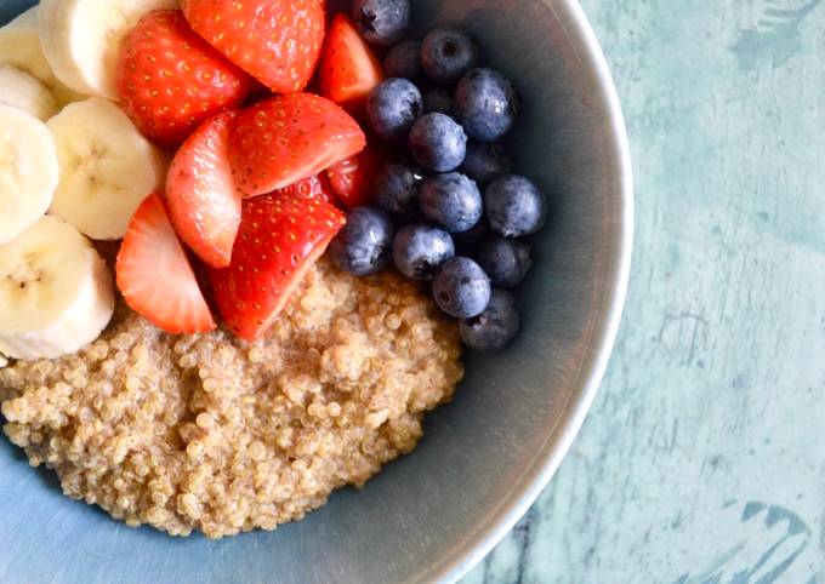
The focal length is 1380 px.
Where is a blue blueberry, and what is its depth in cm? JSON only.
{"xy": [487, 104], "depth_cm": 29.2}
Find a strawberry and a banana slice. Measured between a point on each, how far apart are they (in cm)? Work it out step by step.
Strawberry: at (205, 192), depth ≈ 28.9 cm
Banana slice: at (102, 167), depth ≈ 29.9 cm
Difference in the image plane ≈ 2.5 cm
Depth difference = 29.9 - 28.9 = 1.0 cm
Straight-line distance = √(difference in the image plane² + depth difference²) = √(2.5² + 1.0²) = 2.7 cm
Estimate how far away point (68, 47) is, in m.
0.29
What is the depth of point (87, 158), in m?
0.30
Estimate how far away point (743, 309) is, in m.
0.34
